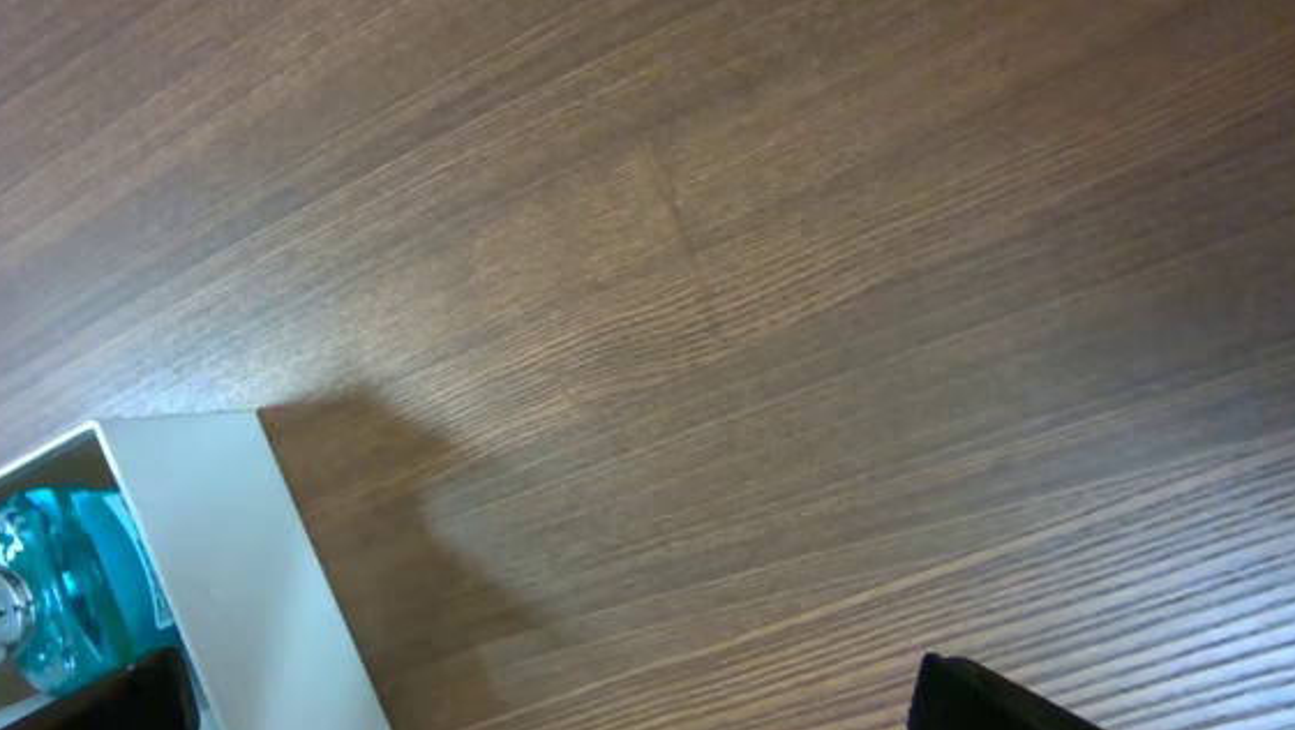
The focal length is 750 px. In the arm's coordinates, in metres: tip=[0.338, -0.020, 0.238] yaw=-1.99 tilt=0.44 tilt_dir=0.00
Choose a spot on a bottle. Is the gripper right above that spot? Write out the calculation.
Bottle: at (58, 606)
Where the gripper would land: (678, 473)
Offset right in the picture ≈ -0.201 m
Offset up in the picture ≈ -0.037 m
Picture right, in the arm's axes = (cos(yaw), sin(yaw)) = (cos(-1.99), sin(-1.99)) = (-0.407, -0.913)
Picture up, in the arm's axes = (-sin(yaw), cos(yaw)) = (0.913, -0.407)
Move = offset right * picture right + offset up * picture up = -0.201 * (-0.407, -0.913) + (-0.037) * (0.913, -0.407) = (0.048, 0.199) m
New position = tip + move = (0.338, -0.020) + (0.048, 0.199) = (0.386, 0.179) m
Distance to move = sqrt(0.048^2 + 0.199^2) = 0.205 m
Lined up (within 0.02 m)? 0.205 >= 0.02, so no
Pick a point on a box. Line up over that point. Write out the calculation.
Box: at (298, 724)
Where the gripper would land: (678, 473)
Offset right in the picture ≈ -0.155 m
Offset up in the picture ≈ -0.105 m
Picture right, in the arm's axes = (cos(yaw), sin(yaw)) = (cos(-1.99), sin(-1.99)) = (-0.407, -0.913)
Picture up, in the arm's axes = (-sin(yaw), cos(yaw)) = (0.913, -0.407)
Move = offset right * picture right + offset up * picture up = -0.155 * (-0.407, -0.913) + (-0.105) * (0.913, -0.407) = (-0.033, 0.184) m
New position = tip + move = (0.338, -0.020) + (-0.033, 0.184) = (0.305, 0.164) m
Distance to move = sqrt((-0.033)^2 + 0.184^2) = 0.187 m
Lined up already (within 0.02 m)? 0.187 >= 0.02, so no
